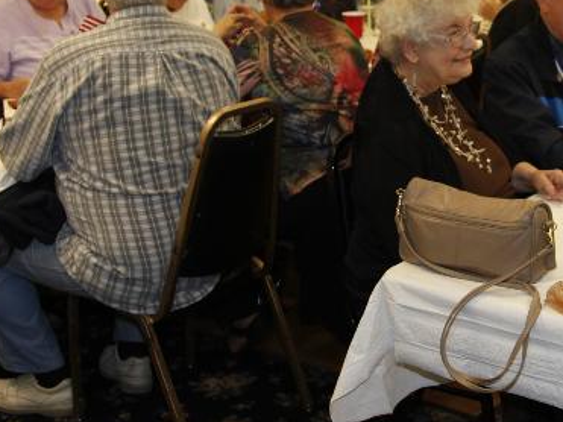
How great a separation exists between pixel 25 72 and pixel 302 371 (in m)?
1.51

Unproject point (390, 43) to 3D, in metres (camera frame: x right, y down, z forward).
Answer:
(0.27, -0.41, 2.62)

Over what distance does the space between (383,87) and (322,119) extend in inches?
25.4

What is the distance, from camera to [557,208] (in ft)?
8.09

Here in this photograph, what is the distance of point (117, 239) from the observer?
2.91 metres

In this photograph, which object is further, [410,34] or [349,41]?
[349,41]

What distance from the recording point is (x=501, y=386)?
2022mm

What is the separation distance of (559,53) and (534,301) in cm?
132

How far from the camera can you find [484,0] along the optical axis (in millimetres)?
5184

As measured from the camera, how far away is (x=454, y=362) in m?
2.12

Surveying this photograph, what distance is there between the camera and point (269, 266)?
319 centimetres

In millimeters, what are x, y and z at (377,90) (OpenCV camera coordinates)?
(234, -296, 2622)

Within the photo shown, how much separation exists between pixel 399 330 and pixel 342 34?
54.0 inches

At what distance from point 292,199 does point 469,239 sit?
1.28 meters

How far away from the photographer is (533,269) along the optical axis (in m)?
2.02

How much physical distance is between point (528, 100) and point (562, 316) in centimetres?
112

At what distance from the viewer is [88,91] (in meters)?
2.81

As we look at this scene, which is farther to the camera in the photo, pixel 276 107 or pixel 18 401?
pixel 18 401

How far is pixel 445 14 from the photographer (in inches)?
100

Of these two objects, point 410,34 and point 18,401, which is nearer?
point 410,34

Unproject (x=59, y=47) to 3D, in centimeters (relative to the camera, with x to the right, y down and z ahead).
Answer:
(-57, -43, 288)
